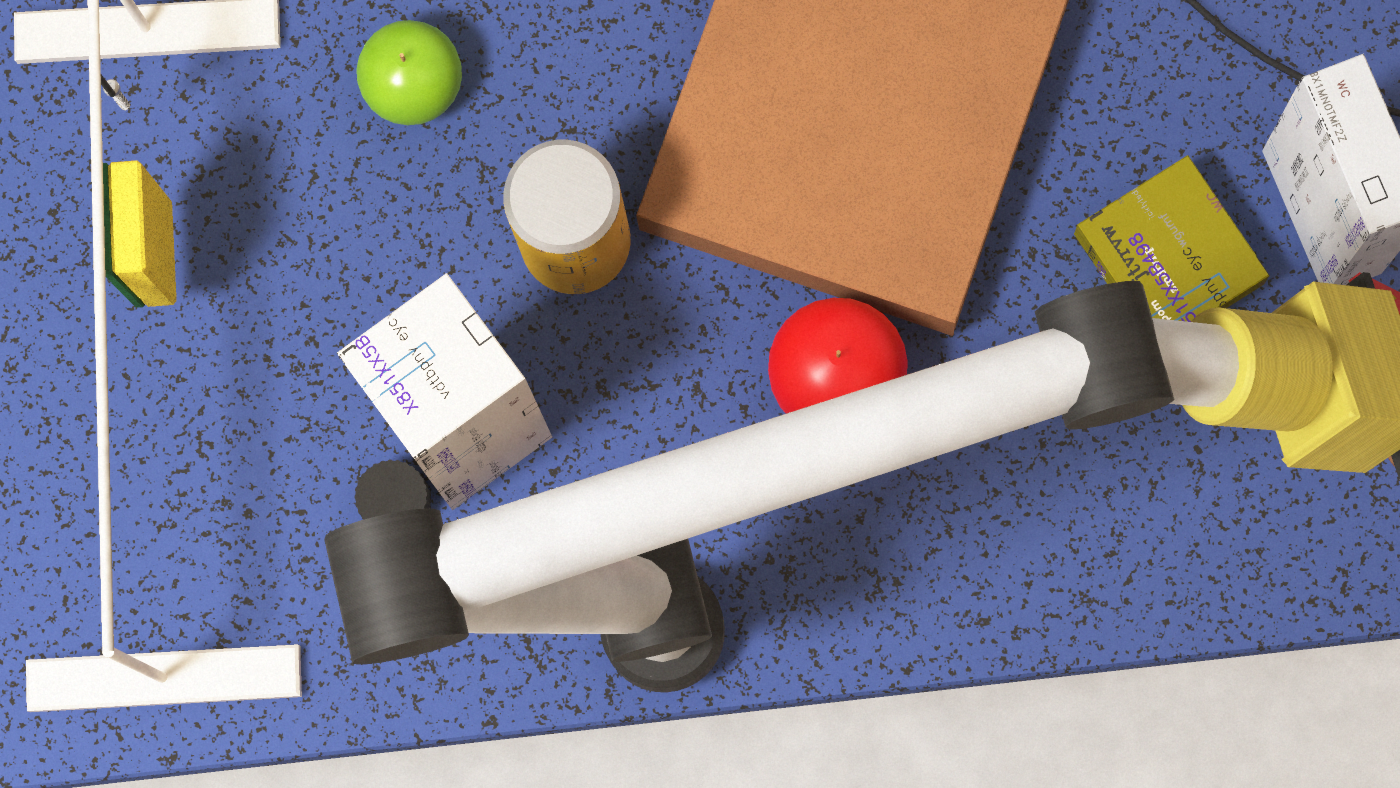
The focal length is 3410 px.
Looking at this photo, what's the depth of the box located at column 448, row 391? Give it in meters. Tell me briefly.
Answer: Roughly 1.82 m from the viewpoint.
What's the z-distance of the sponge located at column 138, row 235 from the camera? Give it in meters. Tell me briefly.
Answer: Roughly 1.88 m from the viewpoint.
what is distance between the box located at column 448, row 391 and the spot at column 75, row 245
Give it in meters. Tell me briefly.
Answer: My estimate is 0.34 m.
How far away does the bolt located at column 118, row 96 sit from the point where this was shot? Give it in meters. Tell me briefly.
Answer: The bolt located at column 118, row 96 sits about 1.95 m away.
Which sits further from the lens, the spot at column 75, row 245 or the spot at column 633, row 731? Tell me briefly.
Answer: It's the spot at column 633, row 731.
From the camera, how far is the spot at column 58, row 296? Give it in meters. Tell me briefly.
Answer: The depth is 2.04 m.
